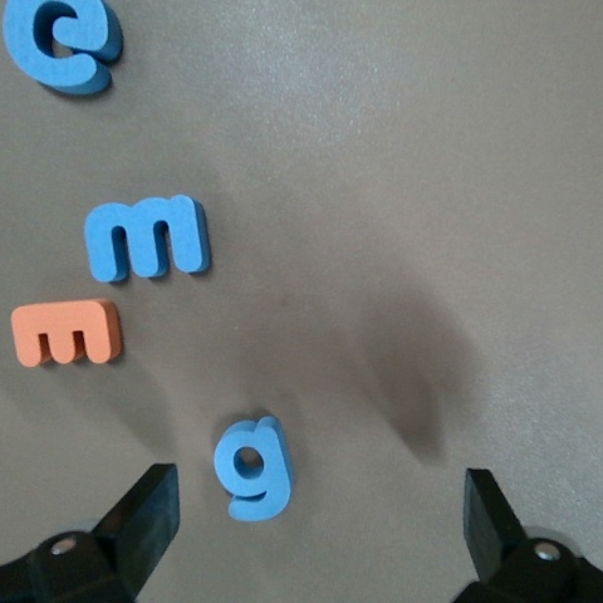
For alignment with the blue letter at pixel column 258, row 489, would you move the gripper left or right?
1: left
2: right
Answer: 1: left
